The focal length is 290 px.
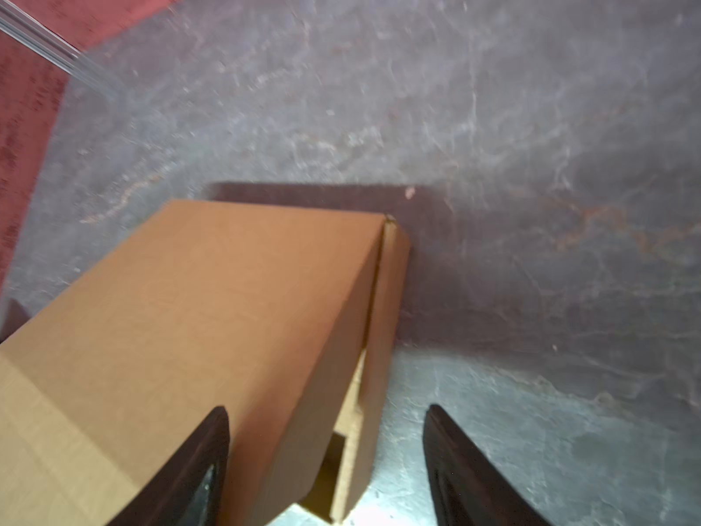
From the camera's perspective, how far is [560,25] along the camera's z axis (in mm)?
185

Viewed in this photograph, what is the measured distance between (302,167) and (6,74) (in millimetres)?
665

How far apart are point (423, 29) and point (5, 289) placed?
691mm

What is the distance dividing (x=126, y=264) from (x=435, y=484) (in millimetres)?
212

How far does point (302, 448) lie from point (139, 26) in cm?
59.5

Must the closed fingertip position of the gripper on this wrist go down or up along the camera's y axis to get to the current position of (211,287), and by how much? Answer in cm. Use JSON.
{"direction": "up", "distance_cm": 3.6}

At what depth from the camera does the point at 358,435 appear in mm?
146

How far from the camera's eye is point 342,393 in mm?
145

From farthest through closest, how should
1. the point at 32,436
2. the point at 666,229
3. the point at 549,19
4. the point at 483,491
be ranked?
the point at 549,19
the point at 666,229
the point at 32,436
the point at 483,491

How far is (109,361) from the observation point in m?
0.136

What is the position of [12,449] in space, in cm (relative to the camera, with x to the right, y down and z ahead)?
(-14.9, 7.7, 11.8)

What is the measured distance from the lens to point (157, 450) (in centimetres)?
10.4

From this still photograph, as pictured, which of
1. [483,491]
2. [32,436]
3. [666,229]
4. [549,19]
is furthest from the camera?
[549,19]

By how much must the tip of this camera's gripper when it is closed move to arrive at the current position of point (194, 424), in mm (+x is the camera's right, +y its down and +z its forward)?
(-49, 9, 13)

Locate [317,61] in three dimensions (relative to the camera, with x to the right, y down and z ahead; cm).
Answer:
(-3.0, -16.7, 25.6)

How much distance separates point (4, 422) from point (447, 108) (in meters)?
0.294

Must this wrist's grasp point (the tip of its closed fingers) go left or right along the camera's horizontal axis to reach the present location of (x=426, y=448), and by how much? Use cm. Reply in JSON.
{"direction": "right", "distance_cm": 3.4}

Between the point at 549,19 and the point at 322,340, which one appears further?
the point at 549,19

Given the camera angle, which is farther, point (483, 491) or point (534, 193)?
point (534, 193)

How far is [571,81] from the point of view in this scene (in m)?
0.177

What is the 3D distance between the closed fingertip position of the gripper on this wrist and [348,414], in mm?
96

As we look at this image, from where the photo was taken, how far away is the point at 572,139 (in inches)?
6.77

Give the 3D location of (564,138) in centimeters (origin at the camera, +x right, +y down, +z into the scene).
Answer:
(11.6, -6.4, 17.3)

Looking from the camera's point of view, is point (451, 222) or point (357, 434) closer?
point (357, 434)

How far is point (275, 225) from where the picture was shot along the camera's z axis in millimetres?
179

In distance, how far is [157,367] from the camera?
0.127 metres

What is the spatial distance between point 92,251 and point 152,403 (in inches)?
13.68
